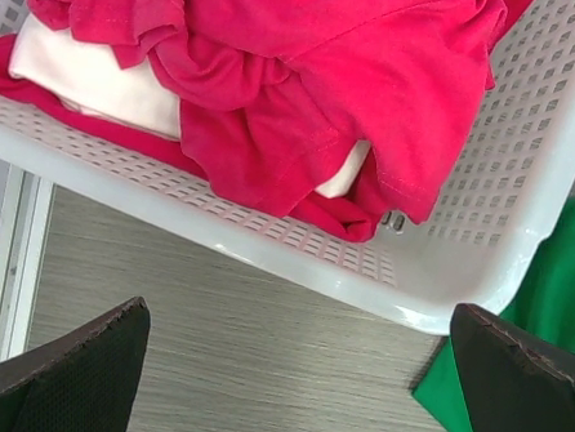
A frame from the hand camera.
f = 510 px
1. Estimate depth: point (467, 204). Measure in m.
0.277 m
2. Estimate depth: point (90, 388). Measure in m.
0.108 m
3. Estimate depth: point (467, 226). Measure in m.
0.262 m
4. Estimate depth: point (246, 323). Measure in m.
0.336 m
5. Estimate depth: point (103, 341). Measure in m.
0.115 m
